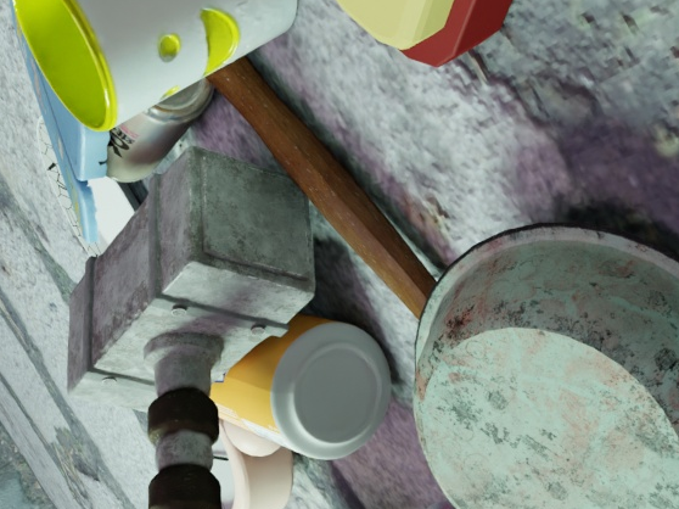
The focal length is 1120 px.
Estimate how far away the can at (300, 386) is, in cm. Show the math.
Opposite edges: (211, 388), (391, 386)
Real size ≈ 11.1 cm
Size in pixels = sqrt((391 - 211)^2 + (388 - 386)^2) = 180 px
Distance from the camera = focal length * real size / size in pixels = 1120 * 11.1 / 180 = 69.1 cm
